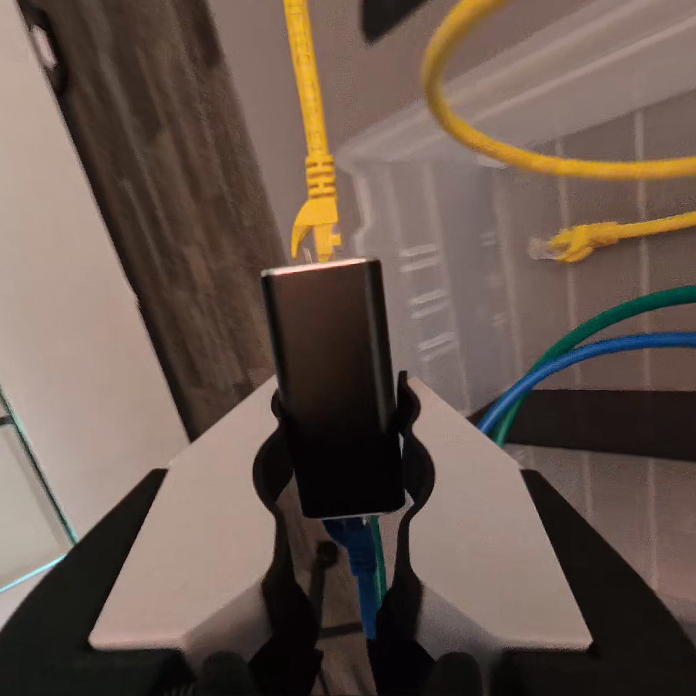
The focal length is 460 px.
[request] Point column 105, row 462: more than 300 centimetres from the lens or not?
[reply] No
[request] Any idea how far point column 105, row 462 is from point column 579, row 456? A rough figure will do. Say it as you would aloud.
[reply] Two hundred forty-seven centimetres
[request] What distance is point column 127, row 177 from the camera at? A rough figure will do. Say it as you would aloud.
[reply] Two hundred twenty-one centimetres
